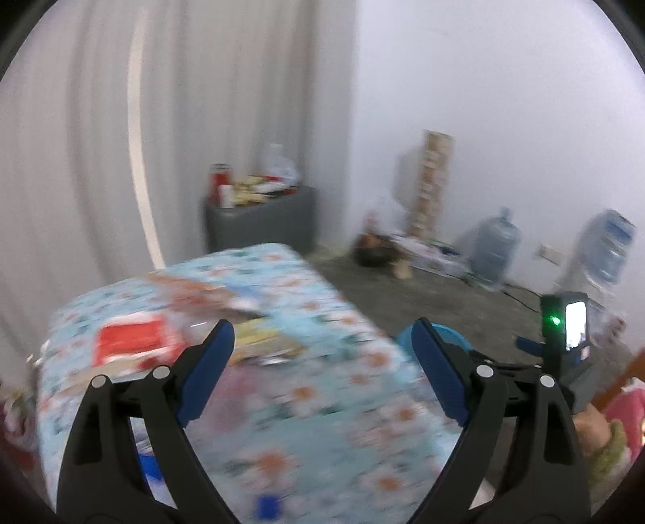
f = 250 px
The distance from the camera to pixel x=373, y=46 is 0.99 m.
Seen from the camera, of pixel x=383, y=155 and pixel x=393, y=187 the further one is pixel x=393, y=187.
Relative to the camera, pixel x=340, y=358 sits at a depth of 0.34 m.
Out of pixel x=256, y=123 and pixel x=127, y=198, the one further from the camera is pixel x=256, y=123.
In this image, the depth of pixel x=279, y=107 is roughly 1.25 m.
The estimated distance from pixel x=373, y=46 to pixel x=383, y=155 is 0.71 m.
